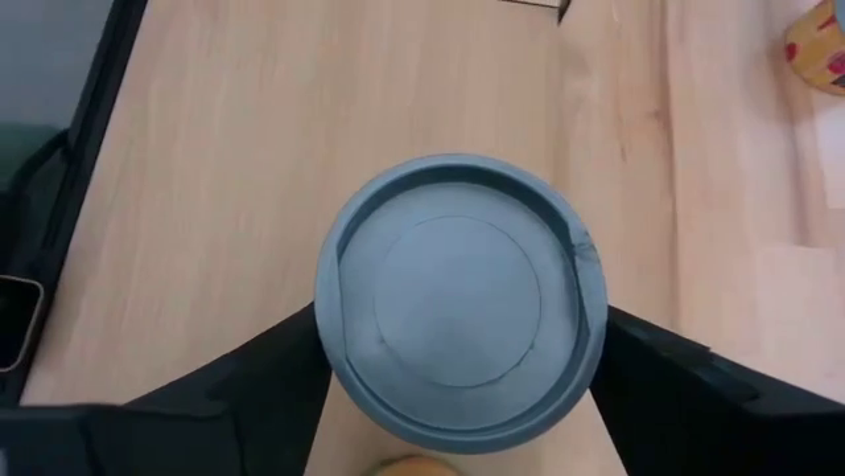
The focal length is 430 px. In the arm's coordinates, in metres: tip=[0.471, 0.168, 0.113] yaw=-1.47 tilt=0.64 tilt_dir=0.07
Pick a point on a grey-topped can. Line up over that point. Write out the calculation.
Grey-topped can: at (460, 302)
Where the gripper would land: (461, 314)
Error right in the picture ≈ -0.002 m
Error up in the picture ≈ 0.002 m
Picture right, in the arm's axes = (cos(yaw), sin(yaw)) = (cos(-1.47), sin(-1.47)) = (0.101, -0.995)
Picture up, in the arm's axes = (-sin(yaw), cos(yaw)) = (0.995, 0.101)
Move = error right × picture right + error up × picture up = -0.002 × (0.101, -0.995) + 0.002 × (0.995, 0.101) = (0.002, 0.002) m
New position = tip + move = (0.471, 0.168) + (0.002, 0.002) = (0.473, 0.170) m
Distance to move = √(0.002² + 0.002²) = 0.003 m
Lined up already (within 0.02 m)? 0.003 < 0.02, so yes
